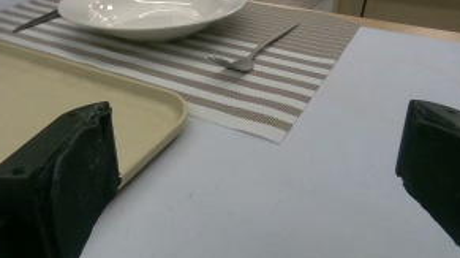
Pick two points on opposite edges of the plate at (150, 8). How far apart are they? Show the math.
Physical size: about 19.8 cm
Edge pixels: (59, 7), (241, 7)
Size in pixels = 241 - 59 = 182 px
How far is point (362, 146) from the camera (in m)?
0.24
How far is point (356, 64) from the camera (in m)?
0.34
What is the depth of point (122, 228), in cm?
18.3
